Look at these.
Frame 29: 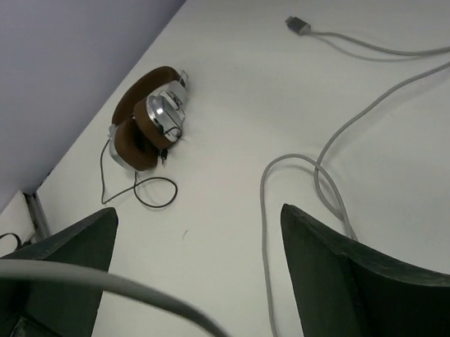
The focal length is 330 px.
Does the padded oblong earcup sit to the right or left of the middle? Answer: left
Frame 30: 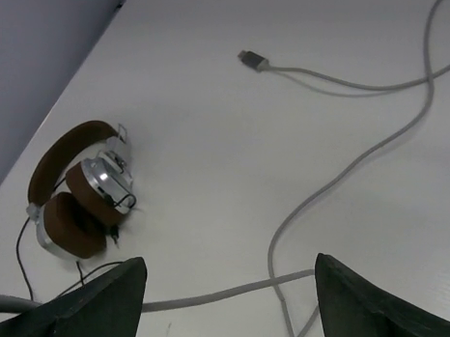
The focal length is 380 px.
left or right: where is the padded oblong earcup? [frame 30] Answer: left
